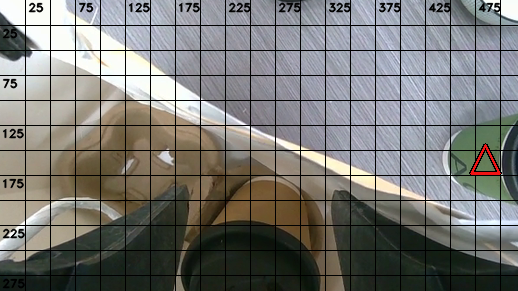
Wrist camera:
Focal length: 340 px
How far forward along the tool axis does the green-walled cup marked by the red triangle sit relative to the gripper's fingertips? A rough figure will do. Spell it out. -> three inches
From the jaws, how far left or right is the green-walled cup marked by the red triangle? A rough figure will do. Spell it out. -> right: seven inches
